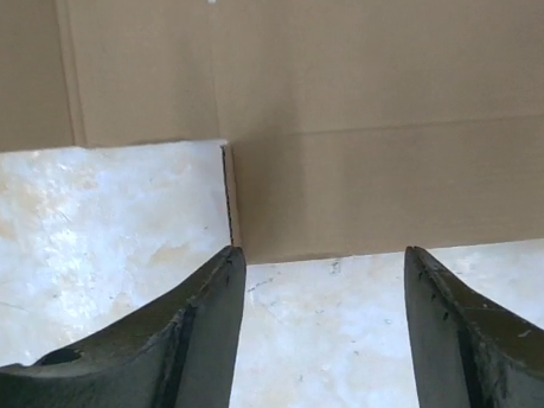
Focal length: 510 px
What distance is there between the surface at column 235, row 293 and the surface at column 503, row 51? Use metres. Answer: Roughly 0.176 metres.
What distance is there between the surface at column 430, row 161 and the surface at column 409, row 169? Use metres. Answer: Roughly 0.011 metres.
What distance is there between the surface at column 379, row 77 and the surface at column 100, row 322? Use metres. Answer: Roughly 0.176 metres.
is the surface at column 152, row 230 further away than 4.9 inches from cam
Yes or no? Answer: Yes.
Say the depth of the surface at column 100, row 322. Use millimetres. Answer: Roughly 255 millimetres.
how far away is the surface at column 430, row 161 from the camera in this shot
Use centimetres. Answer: Roughly 23.8 centimetres.
